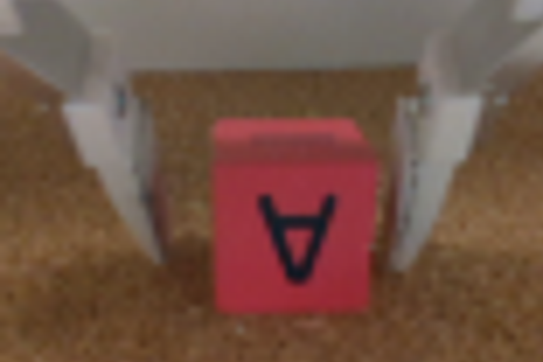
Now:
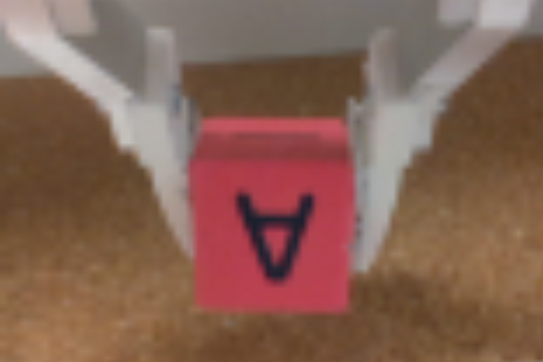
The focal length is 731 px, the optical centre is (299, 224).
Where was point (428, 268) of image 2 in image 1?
[487, 270]
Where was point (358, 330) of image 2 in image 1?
[410, 340]
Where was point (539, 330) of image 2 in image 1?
out of view
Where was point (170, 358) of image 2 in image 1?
out of view
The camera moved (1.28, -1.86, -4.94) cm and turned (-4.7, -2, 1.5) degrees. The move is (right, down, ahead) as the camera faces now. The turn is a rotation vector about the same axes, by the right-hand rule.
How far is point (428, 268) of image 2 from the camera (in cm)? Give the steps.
In image 1: (487, 270)
Lens distortion: small
Corrected for the turn = (487, 270) rotated by (4.7, 2, -1.5) degrees = (515, 205)
Disparity in x = 515 - 428 = 87 px
Pixels from centre = 515 - 299 = 216 px
Depth = (focal length * move right - pixels from centre * move ahead) / disparity = (731 * 1.28 - 216 * (-4.94)) / 87 = (935.68 - (-1067.04)) / 87 = 2002.72 / 87 = 23.0 cm
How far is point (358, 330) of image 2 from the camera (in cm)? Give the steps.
In image 1: (410, 340)
Lens distortion: small
Corrected for the turn = (410, 340) rotated by (4.7, 2, -1.5) degrees = (437, 276)
Disparity in x = 437 - 358 = 79 px
Pixels from centre = 437 - 299 = 138 px
Depth = (focal length * move right - pixels from centre * move ahead) / disparity = (731 * 1.28 - 138 * (-4.94)) / 79 = (935.68 - (-681.72)) / 79 = 1617.4 / 79 = 20.5 cm
